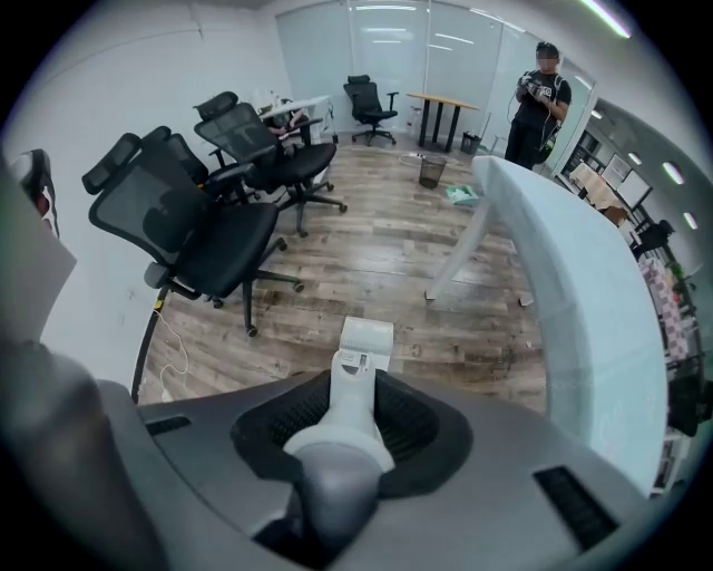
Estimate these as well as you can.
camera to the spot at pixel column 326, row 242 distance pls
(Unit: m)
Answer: 1.152
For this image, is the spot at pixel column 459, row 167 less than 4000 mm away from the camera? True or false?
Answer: True
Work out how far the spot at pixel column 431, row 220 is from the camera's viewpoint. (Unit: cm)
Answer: 120.0
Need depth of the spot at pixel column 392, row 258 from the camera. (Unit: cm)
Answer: 106.1
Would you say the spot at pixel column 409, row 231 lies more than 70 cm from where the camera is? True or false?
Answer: True
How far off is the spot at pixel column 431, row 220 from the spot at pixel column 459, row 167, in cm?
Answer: 126.0
